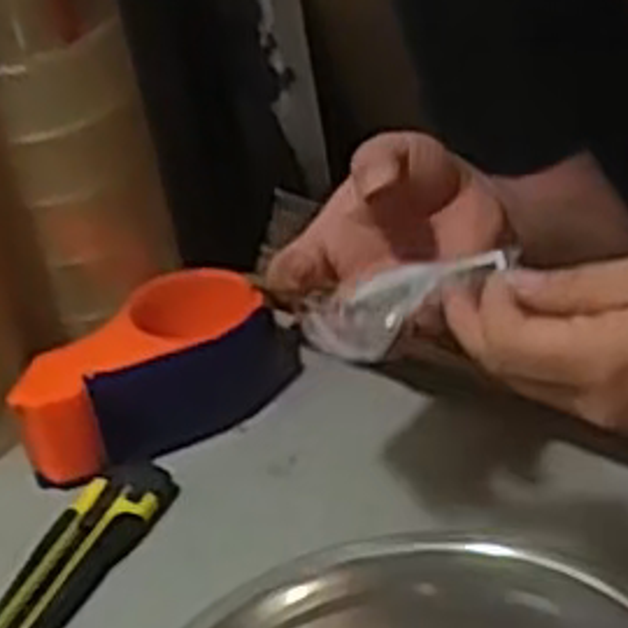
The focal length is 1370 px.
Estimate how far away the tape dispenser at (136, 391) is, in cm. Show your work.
Endpoints: (20, 439), (273, 311)
True size ~ 15.8 cm
Size in the image = sqrt((273 - 20)**2 + (439 - 311)**2) = 284 px
Distance from the camera = focal length * true size / size in the image = 1370 * 15.8 / 284 = 76.2 cm
